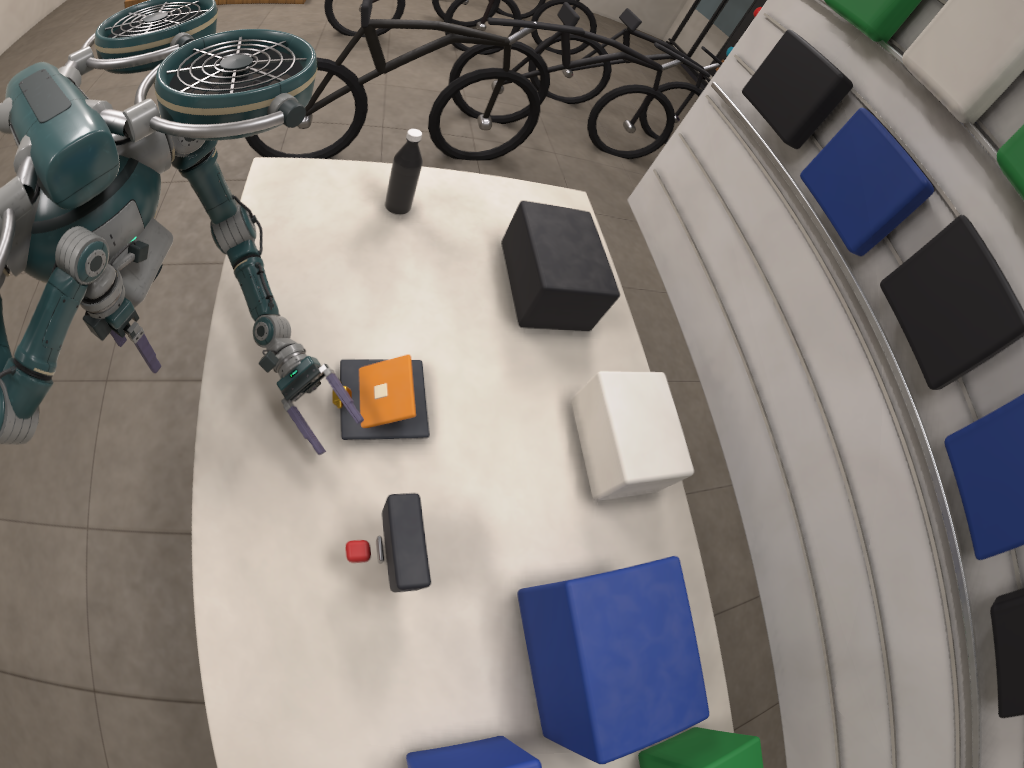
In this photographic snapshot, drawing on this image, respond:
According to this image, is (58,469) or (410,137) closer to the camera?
(410,137)

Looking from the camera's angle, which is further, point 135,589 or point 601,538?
point 135,589

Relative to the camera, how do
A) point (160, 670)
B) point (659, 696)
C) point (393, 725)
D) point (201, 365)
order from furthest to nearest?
1. point (201, 365)
2. point (160, 670)
3. point (393, 725)
4. point (659, 696)

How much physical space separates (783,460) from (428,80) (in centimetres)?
348.1

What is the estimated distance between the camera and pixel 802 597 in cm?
87.6

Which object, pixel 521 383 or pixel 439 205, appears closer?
pixel 521 383

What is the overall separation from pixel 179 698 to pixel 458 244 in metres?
1.71

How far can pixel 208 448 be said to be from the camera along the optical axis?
2.426 ft

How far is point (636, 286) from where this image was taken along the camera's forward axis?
8.651 feet

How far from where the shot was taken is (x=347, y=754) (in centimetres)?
58.2

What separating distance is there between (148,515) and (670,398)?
5.640 feet

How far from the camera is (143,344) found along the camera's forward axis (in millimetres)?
516

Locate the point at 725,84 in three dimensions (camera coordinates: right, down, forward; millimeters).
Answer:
(605, -849, 1054)

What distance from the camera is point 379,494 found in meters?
0.82

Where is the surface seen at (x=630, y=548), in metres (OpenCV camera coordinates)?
(0.251, 0.348, 0.935)

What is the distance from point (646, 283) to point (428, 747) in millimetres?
2566

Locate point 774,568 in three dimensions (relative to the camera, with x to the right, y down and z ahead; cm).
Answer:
(64.1, 45.0, 96.7)

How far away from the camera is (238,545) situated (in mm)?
687

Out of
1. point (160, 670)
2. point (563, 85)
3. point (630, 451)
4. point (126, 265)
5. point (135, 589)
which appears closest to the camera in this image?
point (126, 265)

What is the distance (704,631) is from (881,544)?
432 mm

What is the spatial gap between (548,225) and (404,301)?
379 mm

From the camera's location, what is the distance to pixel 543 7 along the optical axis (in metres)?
3.63

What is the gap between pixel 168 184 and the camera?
6.224 feet
